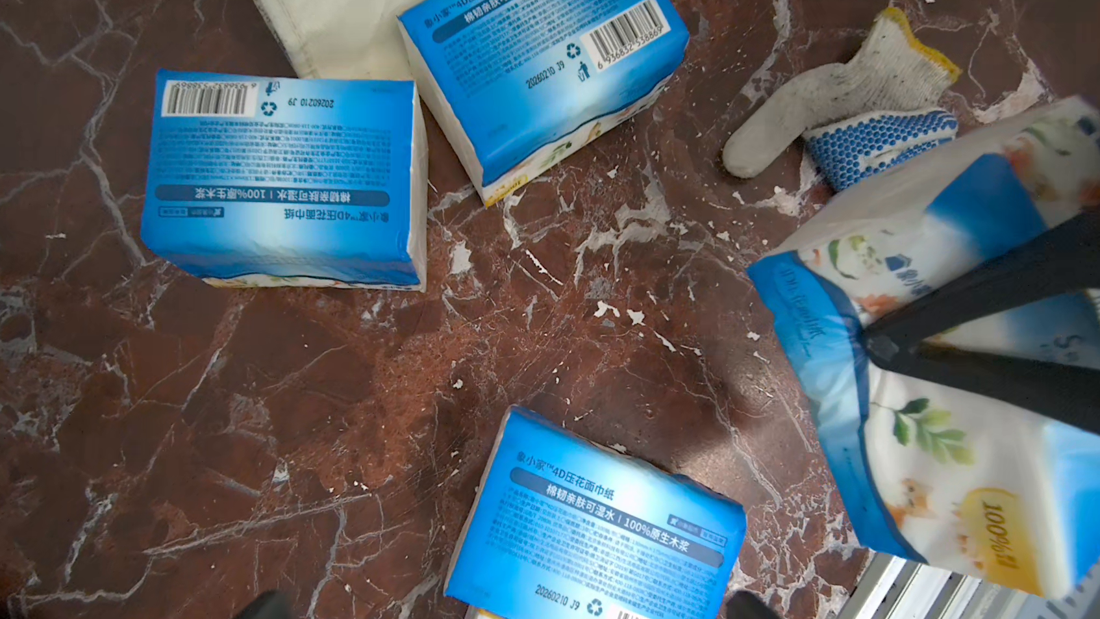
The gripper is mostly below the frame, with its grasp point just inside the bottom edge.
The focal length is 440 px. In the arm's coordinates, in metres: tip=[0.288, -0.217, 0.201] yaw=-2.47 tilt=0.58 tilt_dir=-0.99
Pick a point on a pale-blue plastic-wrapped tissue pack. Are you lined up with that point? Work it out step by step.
Pale-blue plastic-wrapped tissue pack: at (538, 60)
Going straight down, the gripper lands at: (499, 508)
Offset right in the picture ≈ 0.021 m
Offset up in the picture ≈ 0.213 m
Picture right, in the arm's axes = (cos(yaw), sin(yaw)) = (cos(-2.47), sin(-2.47)) = (-0.783, -0.622)
Picture up, in the arm's axes = (-sin(yaw), cos(yaw)) = (0.622, -0.783)
Move = offset right * picture right + offset up * picture up = 0.021 * (-0.783, -0.622) + 0.213 * (0.622, -0.783) = (0.116, -0.180) m
Goal = tip + move = (0.288, -0.217) + (0.116, -0.180) = (0.404, -0.397) m
Length of the move = sqrt(0.116^2 + (-0.180)^2) = 0.214 m
Lined up (within 0.02 m)? 0.214 >= 0.02, so no
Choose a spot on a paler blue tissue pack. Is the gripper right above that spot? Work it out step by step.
Paler blue tissue pack: at (287, 171)
Going straight down, the gripper lands at: (499, 508)
Offset right in the picture ≈ -0.104 m
Offset up in the picture ≈ 0.154 m
Picture right, in the arm's axes = (cos(yaw), sin(yaw)) = (cos(-2.47), sin(-2.47)) = (-0.783, -0.622)
Picture up, in the arm's axes = (-sin(yaw), cos(yaw)) = (0.622, -0.783)
Move = offset right * picture right + offset up * picture up = -0.104 * (-0.783, -0.622) + 0.154 * (0.622, -0.783) = (0.177, -0.056) m
Goal = tip + move = (0.288, -0.217) + (0.177, -0.056) = (0.465, -0.273) m
Length of the move = sqrt(0.177^2 + (-0.056)^2) = 0.186 m
Lined up (within 0.02 m)? 0.186 >= 0.02, so no
